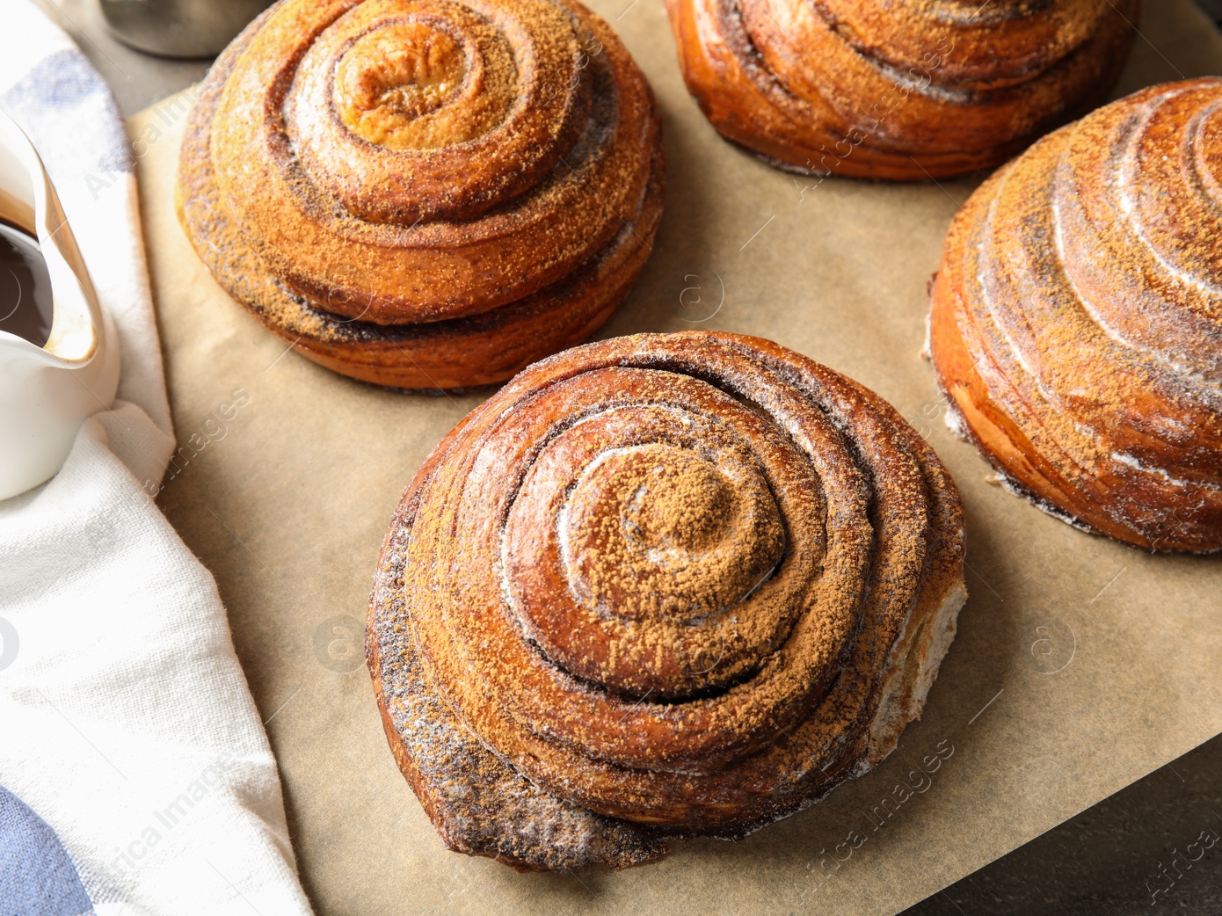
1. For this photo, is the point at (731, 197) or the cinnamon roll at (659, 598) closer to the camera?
cinnamon roll at (659, 598)
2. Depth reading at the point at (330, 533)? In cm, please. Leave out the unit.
33
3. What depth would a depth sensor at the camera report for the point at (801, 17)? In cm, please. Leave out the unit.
32
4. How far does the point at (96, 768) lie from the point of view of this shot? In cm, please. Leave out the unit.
29
